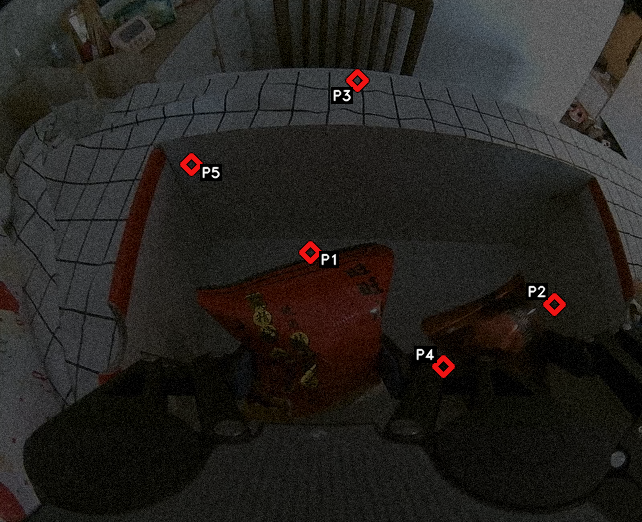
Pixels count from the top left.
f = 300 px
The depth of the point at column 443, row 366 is 88 mm.
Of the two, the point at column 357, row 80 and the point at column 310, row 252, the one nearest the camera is the point at column 310, row 252.
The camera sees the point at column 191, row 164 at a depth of 142 mm.
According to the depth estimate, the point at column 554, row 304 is 172 mm from the camera.
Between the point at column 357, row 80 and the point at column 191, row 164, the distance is 251 mm.
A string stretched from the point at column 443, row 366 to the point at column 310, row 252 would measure 137 mm.
